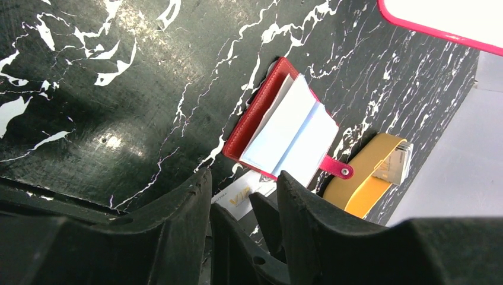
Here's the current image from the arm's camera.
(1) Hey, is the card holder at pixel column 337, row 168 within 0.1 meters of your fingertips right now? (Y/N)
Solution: N
